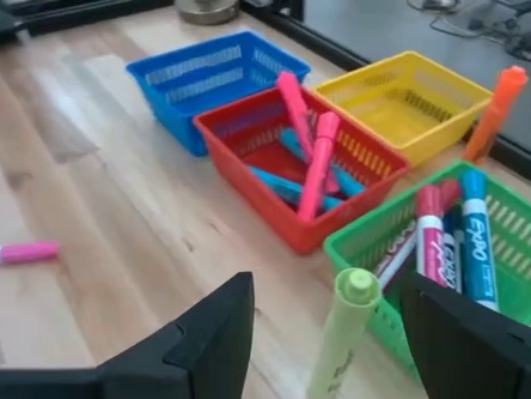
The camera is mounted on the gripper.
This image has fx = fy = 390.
Input: How far are the fingers' ends from the pink-capped white marker seen at (13, 253) in cm? Round it. Leave out the unit.
Output: 28
Input: sideways move needed to align with the orange marker seen at (512, 79) in cm? Round it. Leave out the unit. Positive means right.
Output: 15
Input: Which direction, up or down in its own view, must the hand go to point right at the orange marker seen at (512, 79)?
Output: up
Input: What movement along the gripper's own three axes takes its tips to the yellow-green marker seen at (355, 285) in cm? Round it. Leave out the unit. Count right and down and forward as positive.
Output: (1, 2, 4)
Input: How far should the end effector advance along its axis to be level with the orange marker seen at (512, 79) in cm? Round it. Leave out the unit.
Output: 20
